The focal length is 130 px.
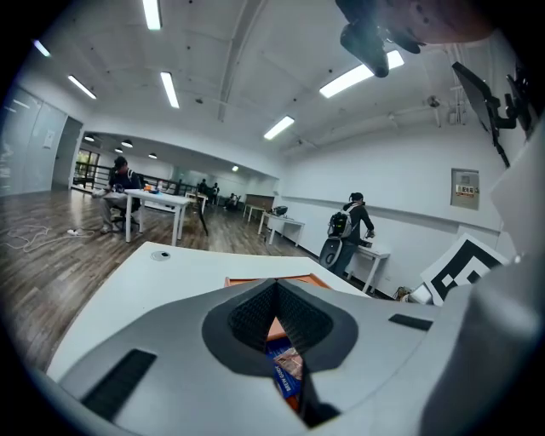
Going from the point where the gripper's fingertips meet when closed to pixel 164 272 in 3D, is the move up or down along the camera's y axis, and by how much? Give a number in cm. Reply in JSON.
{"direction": "down", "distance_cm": 9.9}

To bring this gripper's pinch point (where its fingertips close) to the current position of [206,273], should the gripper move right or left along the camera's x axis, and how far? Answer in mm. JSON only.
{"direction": "left", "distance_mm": 211}

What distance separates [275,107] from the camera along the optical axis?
8.601 ft

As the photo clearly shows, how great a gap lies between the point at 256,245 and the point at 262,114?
3.441 m

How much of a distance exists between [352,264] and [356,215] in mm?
1241

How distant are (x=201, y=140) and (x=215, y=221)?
270.0 cm

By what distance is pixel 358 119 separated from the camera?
1.987m

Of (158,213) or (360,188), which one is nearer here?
(360,188)

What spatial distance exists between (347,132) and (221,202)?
5417mm

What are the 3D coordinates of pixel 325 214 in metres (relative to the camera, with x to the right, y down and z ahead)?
(1.265, -0.048, 3.060)

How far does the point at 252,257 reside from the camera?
1.770 feet

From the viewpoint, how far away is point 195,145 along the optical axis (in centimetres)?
340.2

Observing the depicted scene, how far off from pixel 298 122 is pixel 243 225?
368.9 centimetres

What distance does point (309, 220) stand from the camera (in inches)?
138.19

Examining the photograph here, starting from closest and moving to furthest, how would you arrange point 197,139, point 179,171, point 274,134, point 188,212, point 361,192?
point 361,192 → point 274,134 → point 197,139 → point 188,212 → point 179,171

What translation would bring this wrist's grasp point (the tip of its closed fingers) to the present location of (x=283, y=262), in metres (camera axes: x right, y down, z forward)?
(0.032, 0.162, 0.464)

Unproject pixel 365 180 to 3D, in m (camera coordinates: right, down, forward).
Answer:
(1.819, -0.703, 2.213)

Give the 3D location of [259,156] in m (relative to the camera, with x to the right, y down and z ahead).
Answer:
(-0.555, -2.186, 4.428)

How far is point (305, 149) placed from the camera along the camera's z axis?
13.074ft

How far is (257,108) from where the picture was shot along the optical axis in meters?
2.738

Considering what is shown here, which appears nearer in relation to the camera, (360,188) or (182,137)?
(360,188)

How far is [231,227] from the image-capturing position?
12.423 ft

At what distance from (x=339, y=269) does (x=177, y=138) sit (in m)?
5.267

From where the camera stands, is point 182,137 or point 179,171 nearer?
point 182,137

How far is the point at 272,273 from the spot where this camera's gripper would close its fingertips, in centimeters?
37.7

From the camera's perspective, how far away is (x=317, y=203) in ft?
11.000

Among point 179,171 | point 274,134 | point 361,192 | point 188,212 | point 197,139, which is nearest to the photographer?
point 361,192
